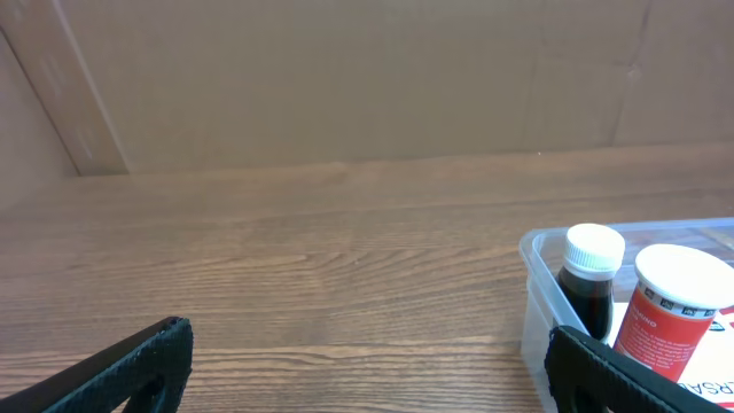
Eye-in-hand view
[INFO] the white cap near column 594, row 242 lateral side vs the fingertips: Right
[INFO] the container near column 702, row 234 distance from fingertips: 269 mm
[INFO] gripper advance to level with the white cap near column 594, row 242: 107 mm
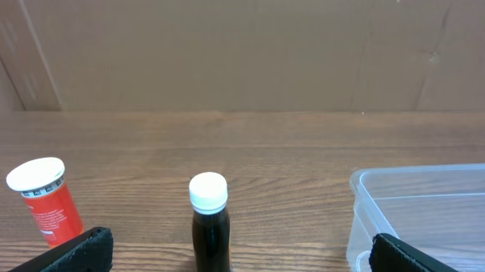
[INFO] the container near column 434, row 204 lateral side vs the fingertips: Right
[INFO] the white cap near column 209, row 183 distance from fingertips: 122 mm
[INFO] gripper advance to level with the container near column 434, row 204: 142 mm
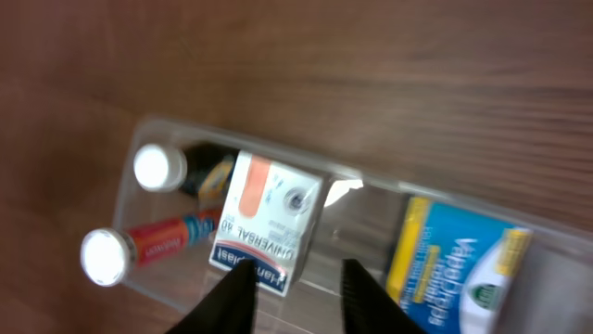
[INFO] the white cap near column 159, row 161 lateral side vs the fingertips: Left
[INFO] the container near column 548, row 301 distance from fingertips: 264 mm
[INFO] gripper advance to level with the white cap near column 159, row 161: 112 mm
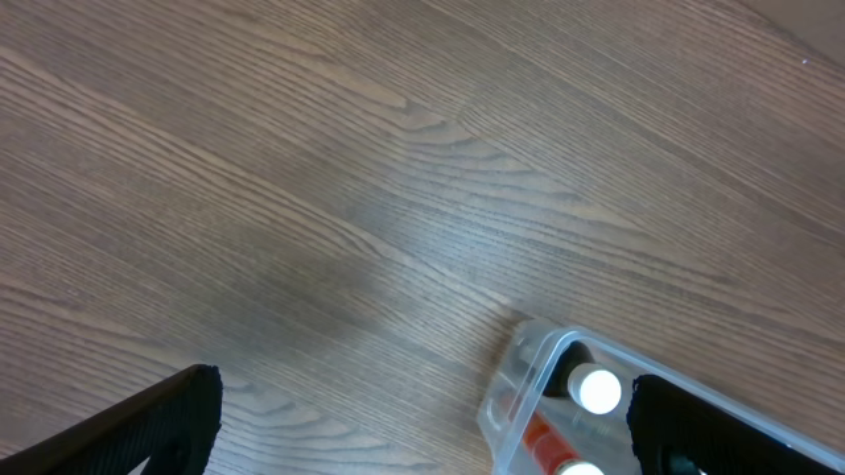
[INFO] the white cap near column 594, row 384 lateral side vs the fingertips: Right
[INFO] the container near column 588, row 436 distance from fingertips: 384 mm
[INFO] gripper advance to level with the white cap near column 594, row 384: 143 mm
